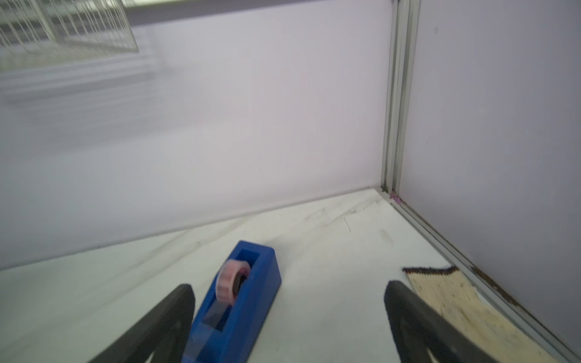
Suppose the planner flips the frame vertically. Which side, left or right, holds the cream glove located at <455, 301>?
1. left 2. right
=> 2. right
After giving the photo a quarter turn to the right, is the gripper above or below the dark blue tape dispenser located at <239, 299>?
1. below 2. above
=> 1. below
Going left to right through the image, is the dark blue tape dispenser located at <239, 299> the first of the cream glove located at <455, 301> and the dark blue tape dispenser located at <239, 299> you would count?
1. no 2. yes
=> 2. yes
